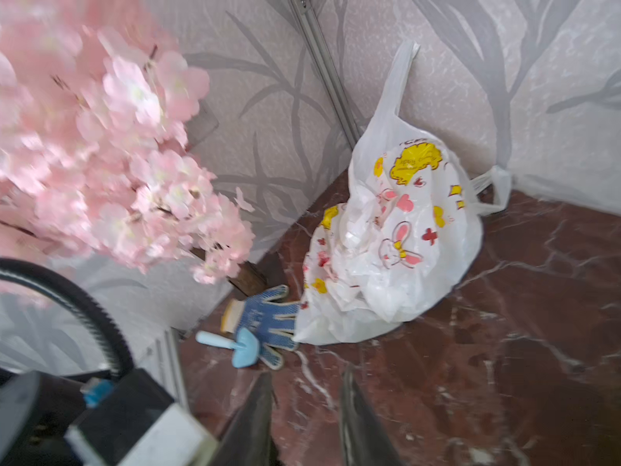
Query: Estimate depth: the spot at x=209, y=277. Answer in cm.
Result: roughly 34.4 cm
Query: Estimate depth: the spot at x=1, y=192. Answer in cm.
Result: roughly 30.7 cm
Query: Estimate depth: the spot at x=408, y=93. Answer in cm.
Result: roughly 55.1 cm
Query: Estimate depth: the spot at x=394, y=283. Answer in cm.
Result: roughly 35.9 cm
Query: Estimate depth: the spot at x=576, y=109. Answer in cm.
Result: roughly 36.7 cm
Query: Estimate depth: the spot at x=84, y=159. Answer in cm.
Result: roughly 25.0 cm
